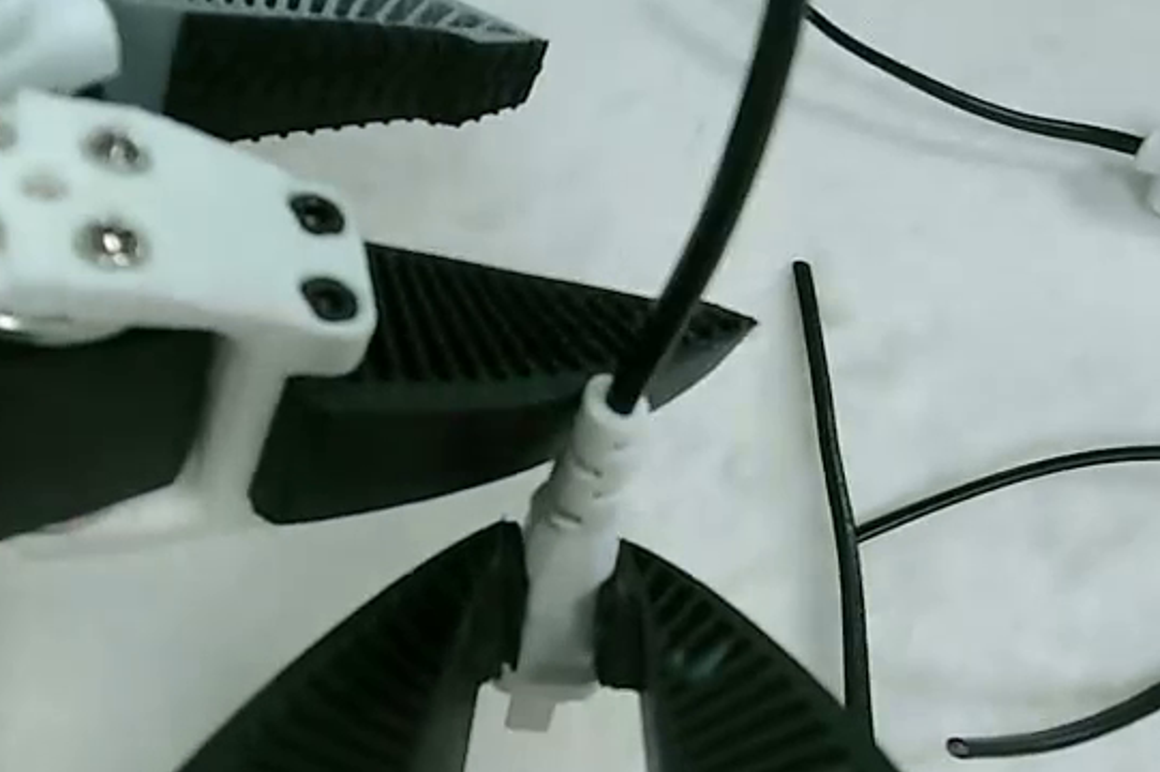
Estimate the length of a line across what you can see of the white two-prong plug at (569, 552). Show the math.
True size ≈ 1.2 cm
Edges: (525, 543), (615, 562)
Size in the image = √((615 − 525)² + (562 − 543)²) = 92 px
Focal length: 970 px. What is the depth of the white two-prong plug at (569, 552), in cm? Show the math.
Depth = focal length × true size ÷ size in the image = 970 × 1.2 ÷ 92 = 12.7 cm
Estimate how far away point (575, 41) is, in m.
0.313
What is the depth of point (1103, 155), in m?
0.276
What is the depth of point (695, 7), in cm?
31.6
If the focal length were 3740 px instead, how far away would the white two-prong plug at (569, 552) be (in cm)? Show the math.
Depth = focal length × true size ÷ size in the image = 3740 × 1.2 ÷ 92 = 48.8 cm
